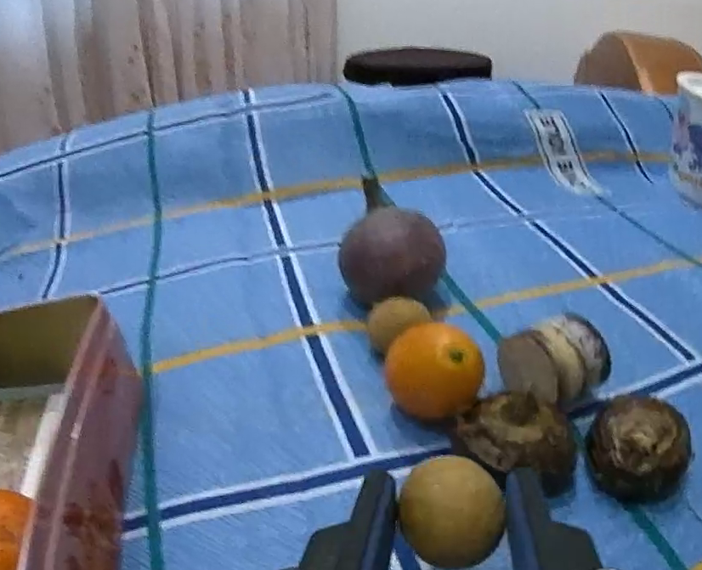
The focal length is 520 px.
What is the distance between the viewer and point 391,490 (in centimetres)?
10.7

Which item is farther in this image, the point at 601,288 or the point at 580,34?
the point at 580,34

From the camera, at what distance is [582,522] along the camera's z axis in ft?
0.462

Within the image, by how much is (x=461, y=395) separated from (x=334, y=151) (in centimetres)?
24.9

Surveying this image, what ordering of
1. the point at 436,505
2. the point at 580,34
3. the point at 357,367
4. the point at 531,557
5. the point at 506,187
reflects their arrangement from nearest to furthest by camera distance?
the point at 531,557, the point at 436,505, the point at 357,367, the point at 506,187, the point at 580,34

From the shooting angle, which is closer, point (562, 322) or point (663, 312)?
point (562, 322)

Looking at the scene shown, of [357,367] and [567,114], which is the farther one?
[567,114]

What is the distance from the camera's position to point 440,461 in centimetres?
11.4

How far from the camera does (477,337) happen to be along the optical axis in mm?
223

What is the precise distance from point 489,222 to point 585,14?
2341mm

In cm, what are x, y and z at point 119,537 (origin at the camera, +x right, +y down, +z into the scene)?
(-8.2, 8.0, 14.8)

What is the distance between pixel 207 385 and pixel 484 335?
121 millimetres

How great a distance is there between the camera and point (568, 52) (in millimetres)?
2158

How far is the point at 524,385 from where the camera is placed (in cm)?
17.9

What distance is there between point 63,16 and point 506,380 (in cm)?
132.1

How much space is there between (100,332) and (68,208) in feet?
0.727

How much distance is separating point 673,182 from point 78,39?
4.270 ft

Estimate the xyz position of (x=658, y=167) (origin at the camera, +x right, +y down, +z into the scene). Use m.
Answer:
(0.265, -0.113, 0.396)

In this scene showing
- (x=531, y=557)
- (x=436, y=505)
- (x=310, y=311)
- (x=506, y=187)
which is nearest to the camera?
(x=531, y=557)

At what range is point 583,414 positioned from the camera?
0.588 feet

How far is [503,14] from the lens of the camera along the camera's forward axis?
2.156 meters

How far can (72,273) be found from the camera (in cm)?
30.0

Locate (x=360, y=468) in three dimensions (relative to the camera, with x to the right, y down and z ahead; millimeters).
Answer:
(2, 61, 168)
